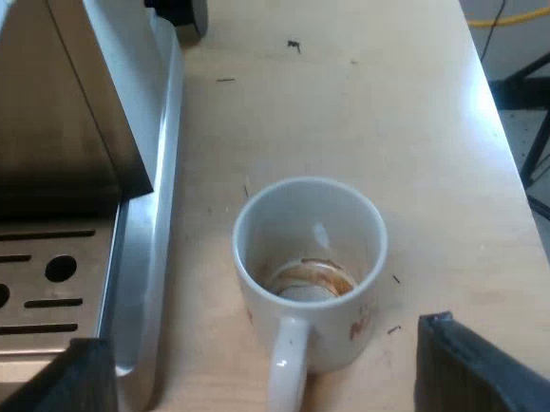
lens-to-white mug distance: 361 mm
camera range to the espresso machine: 319 mm
the white mug estimated length: 117 mm
